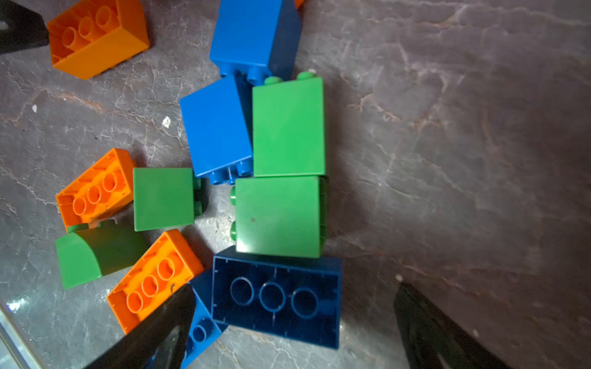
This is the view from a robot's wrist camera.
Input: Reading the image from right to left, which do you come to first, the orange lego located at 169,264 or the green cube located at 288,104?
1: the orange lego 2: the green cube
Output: 2
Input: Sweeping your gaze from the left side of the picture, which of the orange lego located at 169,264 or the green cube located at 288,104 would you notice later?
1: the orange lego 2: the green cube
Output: 2
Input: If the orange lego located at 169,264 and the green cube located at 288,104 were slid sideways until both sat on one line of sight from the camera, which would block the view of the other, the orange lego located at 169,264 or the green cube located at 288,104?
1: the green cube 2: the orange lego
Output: 1
